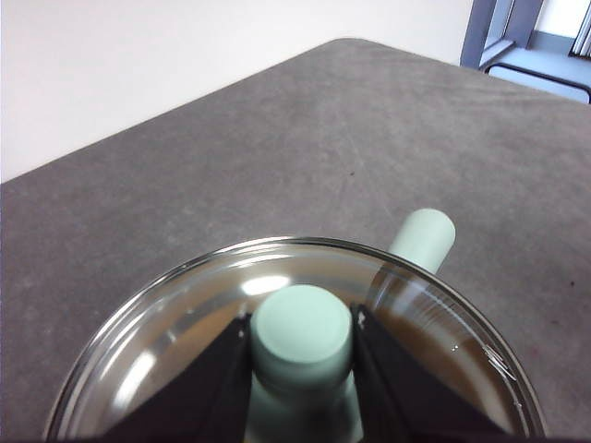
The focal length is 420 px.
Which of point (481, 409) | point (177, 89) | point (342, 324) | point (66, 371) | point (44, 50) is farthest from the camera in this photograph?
point (177, 89)

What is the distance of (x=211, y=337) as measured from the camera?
176 millimetres

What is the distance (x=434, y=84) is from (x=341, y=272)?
0.579 meters

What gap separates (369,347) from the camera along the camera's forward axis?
0.095 metres

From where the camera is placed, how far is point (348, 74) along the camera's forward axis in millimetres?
707

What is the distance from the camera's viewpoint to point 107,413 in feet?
0.492

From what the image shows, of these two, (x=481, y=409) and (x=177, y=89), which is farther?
(x=177, y=89)

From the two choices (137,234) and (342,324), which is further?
(137,234)

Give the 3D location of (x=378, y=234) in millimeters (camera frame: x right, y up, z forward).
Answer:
(77, -13, 424)

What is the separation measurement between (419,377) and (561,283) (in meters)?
0.363

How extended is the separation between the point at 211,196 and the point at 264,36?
0.352 meters

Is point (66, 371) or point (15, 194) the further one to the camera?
point (15, 194)

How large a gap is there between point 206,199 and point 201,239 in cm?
6.2

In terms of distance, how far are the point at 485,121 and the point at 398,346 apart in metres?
0.575

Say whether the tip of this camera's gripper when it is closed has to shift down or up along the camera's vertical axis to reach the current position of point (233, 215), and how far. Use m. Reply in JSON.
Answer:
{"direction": "up", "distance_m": 0.037}

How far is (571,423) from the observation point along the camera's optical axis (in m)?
0.288

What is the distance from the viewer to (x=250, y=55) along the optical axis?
682 mm

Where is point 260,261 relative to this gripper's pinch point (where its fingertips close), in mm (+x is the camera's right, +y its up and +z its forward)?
(-20, 11, 69)

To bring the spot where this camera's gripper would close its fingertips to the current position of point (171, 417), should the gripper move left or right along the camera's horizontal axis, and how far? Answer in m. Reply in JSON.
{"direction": "left", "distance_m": 0.023}

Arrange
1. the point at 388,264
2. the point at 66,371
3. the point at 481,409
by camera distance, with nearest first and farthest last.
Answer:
1. the point at 481,409
2. the point at 388,264
3. the point at 66,371

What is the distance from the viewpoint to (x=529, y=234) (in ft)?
1.392

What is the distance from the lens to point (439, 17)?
1.110 metres

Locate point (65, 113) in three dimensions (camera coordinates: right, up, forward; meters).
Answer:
(-0.283, 0.129, 0.502)

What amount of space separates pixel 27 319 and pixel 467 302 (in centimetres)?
34.6

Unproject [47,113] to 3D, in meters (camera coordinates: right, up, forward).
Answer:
(-0.295, 0.125, 0.487)

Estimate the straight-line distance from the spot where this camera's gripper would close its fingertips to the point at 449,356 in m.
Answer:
0.074

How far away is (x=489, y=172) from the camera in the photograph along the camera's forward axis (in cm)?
50.3
